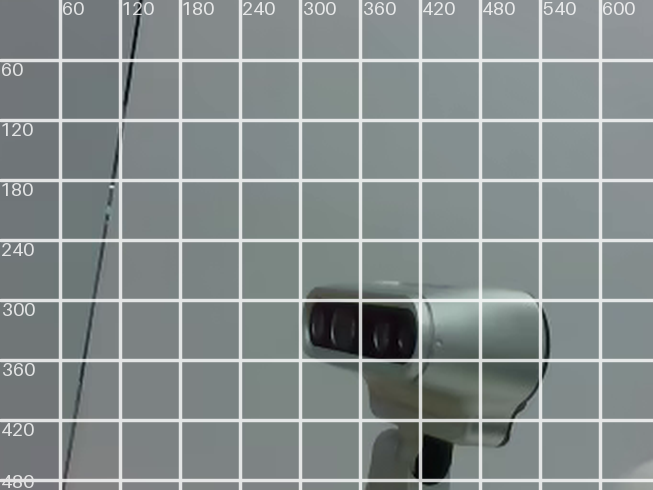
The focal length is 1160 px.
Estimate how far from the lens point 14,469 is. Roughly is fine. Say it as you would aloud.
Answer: seventy-seven centimetres
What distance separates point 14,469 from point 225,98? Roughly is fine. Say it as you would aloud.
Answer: thirty centimetres
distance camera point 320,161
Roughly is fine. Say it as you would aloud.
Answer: eighty-two centimetres
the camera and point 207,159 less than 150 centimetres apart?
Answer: yep
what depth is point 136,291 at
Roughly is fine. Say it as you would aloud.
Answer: eighty-four centimetres
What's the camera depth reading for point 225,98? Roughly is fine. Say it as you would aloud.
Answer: eighty-four centimetres
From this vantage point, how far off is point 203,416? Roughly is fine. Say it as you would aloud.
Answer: eighty-two centimetres
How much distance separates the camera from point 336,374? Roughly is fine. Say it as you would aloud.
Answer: eighty-one centimetres
